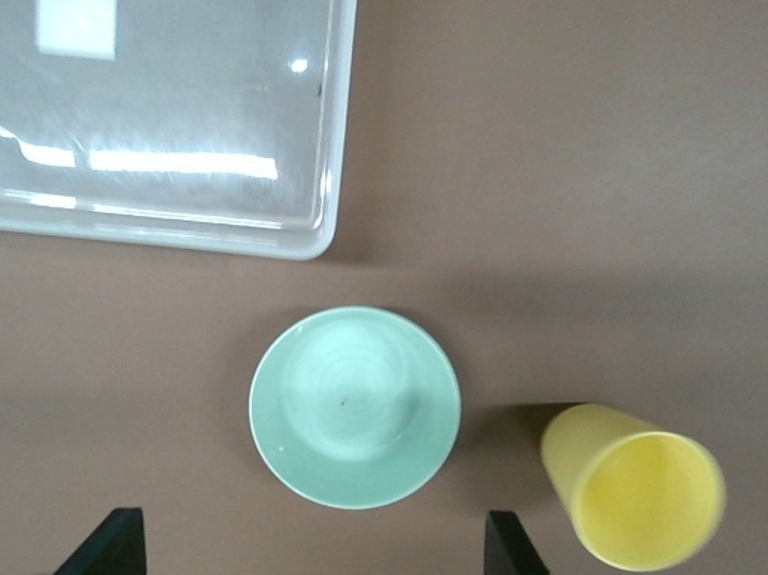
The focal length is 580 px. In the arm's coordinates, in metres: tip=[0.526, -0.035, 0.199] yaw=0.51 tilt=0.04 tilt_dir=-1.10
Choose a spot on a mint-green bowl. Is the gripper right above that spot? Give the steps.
Mint-green bowl: at (354, 394)
Where the gripper would land: (335, 380)
Error right in the picture ≈ 0.011 m
Error up in the picture ≈ -0.009 m
Picture right, in the arm's axes = (cos(yaw), sin(yaw)) = (cos(0.51), sin(0.51)) = (0.873, 0.488)
Picture up, in the arm's axes = (-sin(yaw), cos(yaw)) = (-0.488, 0.873)
Move = error right · picture right + error up · picture up = 0.011 · (0.873, 0.488) + (-0.009) · (-0.488, 0.873) = (0.014, -0.002) m
Target = tip + move = (0.526, -0.035) + (0.014, -0.002) = (0.540, -0.037) m
Length of the move = √(0.014² + (-0.002)²) = 0.014 m
Lined up (within 0.02 m)? 0.014 < 0.02, so yes
